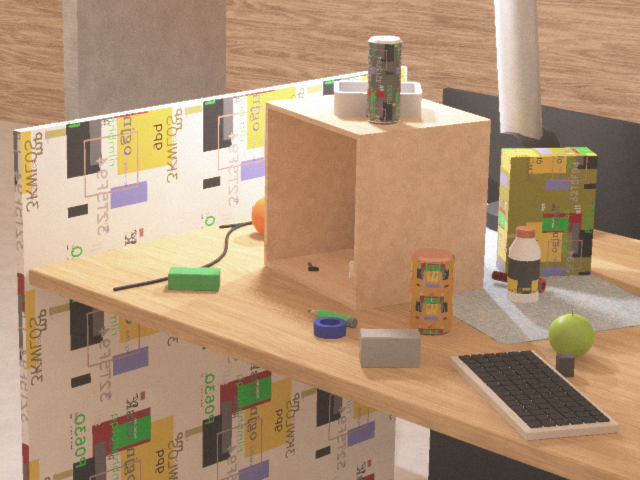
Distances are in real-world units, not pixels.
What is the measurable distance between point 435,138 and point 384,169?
4.06 inches

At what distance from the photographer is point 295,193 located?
304.5 centimetres

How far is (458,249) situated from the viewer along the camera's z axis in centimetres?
289.8

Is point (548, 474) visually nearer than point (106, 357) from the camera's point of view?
No

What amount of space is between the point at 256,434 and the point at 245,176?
0.527m

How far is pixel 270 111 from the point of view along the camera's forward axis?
9.775 feet

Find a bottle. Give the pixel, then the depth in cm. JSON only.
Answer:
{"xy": [524, 267], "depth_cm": 286.1}

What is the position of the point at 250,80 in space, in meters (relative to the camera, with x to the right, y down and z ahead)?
(-0.269, -0.617, 6.916)

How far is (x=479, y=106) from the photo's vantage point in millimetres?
3652

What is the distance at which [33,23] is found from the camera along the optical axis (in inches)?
290.61

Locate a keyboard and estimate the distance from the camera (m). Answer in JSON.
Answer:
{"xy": [533, 395], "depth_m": 2.425}

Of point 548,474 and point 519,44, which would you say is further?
point 548,474

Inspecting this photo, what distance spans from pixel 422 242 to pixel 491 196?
84.3cm

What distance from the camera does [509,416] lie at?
2.362m

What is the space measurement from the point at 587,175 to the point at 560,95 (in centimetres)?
335.0

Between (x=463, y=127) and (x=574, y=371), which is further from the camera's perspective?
(x=463, y=127)

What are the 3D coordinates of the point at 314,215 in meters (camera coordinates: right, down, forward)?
(-0.009, -0.042, 3.076)

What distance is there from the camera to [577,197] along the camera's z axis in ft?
9.818

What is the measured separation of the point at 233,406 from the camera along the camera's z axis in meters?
3.440
